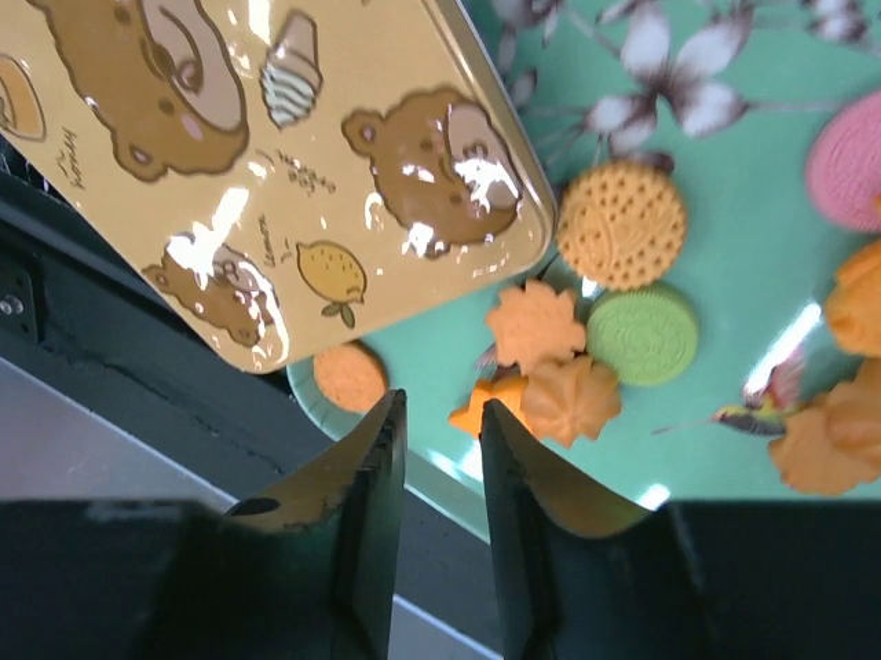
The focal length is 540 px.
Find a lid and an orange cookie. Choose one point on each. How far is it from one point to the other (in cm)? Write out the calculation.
Lid: at (313, 171), depth ≈ 19.8 cm
Orange cookie: at (622, 230), depth ≈ 19.7 cm
Gap across the image ≈ 11.6 cm
Depth gap = 19.8 - 19.7 = 0.1 cm
Total distance = sqrt(gap across the image^2 + depth gap^2) = sqrt(11.6^2 + 0.1^2) = 11.6 cm
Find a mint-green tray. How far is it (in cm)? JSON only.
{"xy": [788, 62], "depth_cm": 16.7}
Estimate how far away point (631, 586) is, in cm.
3.7
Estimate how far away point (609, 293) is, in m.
0.22
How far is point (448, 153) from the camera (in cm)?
18.2
